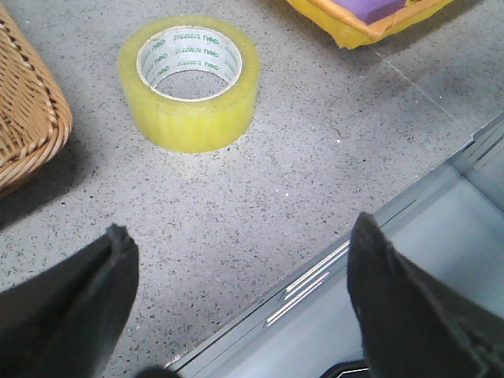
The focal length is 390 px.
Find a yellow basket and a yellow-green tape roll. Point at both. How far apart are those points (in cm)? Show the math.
Yellow basket: at (349, 31), depth ≈ 32.8 cm
Yellow-green tape roll: at (191, 42), depth ≈ 33.9 cm
Difference in the image plane ≈ 13.5 cm
Depth difference = 33.9 - 32.8 = 1.1 cm
Distance = √(difference in the image plane² + depth difference²) = √(13.5² + 1.1²) = 13.5 cm
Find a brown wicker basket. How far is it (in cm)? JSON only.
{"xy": [35, 116], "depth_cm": 27.3}
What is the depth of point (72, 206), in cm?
28.6
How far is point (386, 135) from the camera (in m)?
0.342
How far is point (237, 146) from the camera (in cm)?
32.6
